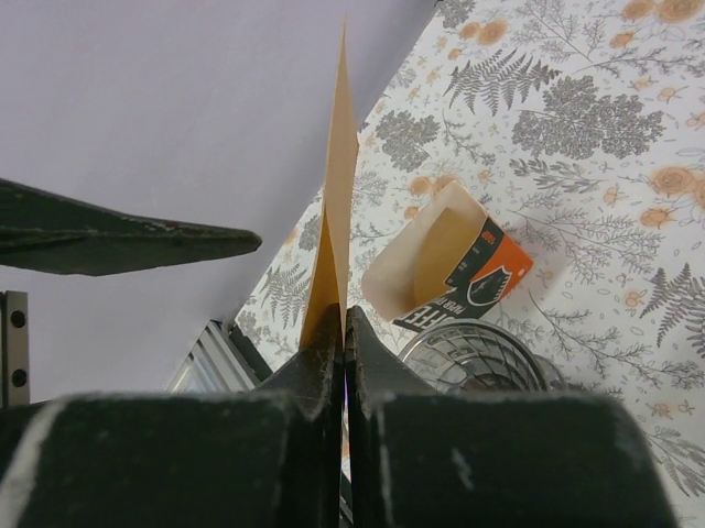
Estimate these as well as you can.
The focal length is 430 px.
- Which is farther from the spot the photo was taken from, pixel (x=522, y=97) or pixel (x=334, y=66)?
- pixel (x=334, y=66)
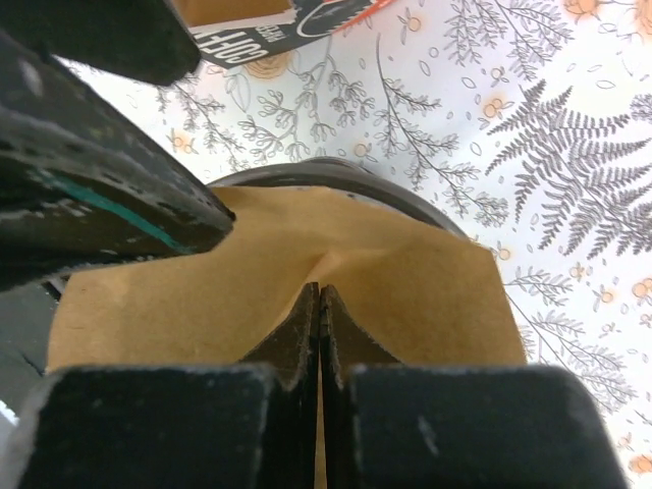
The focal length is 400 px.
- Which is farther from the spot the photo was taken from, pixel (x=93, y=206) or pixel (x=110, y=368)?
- pixel (x=93, y=206)
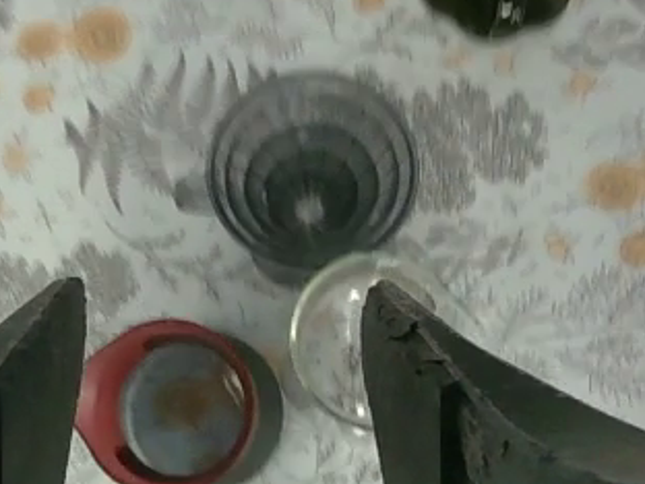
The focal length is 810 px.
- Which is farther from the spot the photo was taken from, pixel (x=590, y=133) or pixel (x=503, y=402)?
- pixel (x=590, y=133)
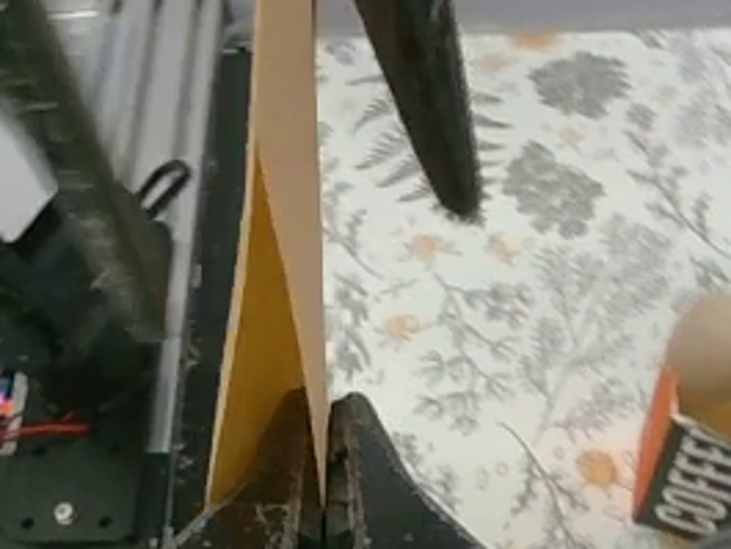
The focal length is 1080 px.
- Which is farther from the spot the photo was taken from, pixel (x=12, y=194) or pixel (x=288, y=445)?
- pixel (x=12, y=194)
